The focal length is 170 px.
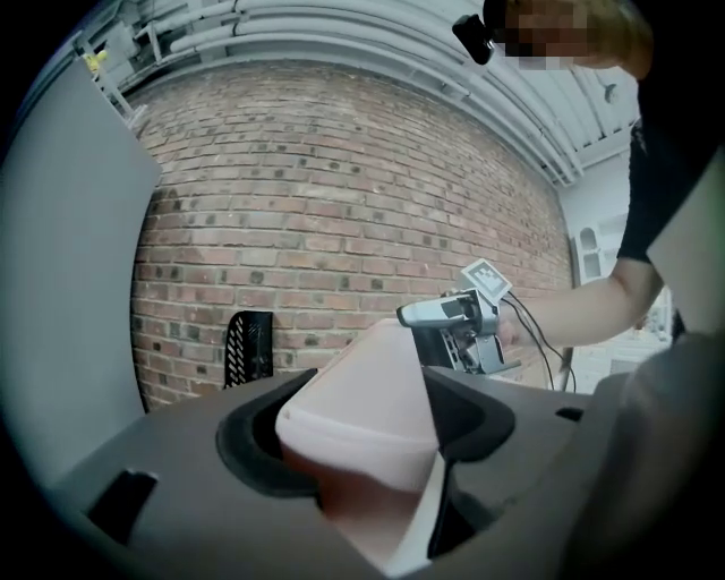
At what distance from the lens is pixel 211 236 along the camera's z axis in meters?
0.407

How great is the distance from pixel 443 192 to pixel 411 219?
24.7 centimetres

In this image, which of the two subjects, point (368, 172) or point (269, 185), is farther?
point (368, 172)

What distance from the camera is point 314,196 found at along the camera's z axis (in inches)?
19.81

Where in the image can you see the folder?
(363, 398)

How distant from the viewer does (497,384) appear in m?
0.065

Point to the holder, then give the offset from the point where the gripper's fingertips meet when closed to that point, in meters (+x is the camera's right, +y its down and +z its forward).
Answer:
(252, 346), offset (-0.330, 0.115, 0.313)

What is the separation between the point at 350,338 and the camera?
0.508 meters

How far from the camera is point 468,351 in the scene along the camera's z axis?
19.0cm

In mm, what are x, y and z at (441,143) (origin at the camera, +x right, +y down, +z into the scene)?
(399, -755, 694)

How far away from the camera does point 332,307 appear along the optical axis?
0.499 metres

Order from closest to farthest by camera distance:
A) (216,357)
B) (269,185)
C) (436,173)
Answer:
(216,357)
(269,185)
(436,173)

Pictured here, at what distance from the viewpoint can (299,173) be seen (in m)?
0.493

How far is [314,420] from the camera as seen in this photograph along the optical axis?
6.7 centimetres

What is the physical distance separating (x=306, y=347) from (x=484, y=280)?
1.524 ft

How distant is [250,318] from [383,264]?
1.425 feet

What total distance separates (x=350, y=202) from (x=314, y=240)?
18.3 cm

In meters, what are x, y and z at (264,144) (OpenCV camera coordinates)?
(-0.365, -0.520, 0.460)

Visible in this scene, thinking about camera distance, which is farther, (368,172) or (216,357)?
(368,172)
